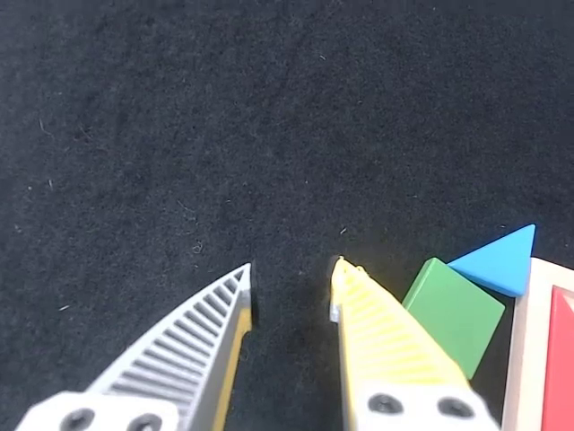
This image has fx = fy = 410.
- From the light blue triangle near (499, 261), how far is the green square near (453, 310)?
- 34 mm
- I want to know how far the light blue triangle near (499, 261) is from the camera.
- 176 mm
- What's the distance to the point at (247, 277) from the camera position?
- 124 mm
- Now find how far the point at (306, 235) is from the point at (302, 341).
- 43 mm
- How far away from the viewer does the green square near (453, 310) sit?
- 162 mm
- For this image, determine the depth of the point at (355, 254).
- 176 mm
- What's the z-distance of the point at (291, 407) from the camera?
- 154 mm
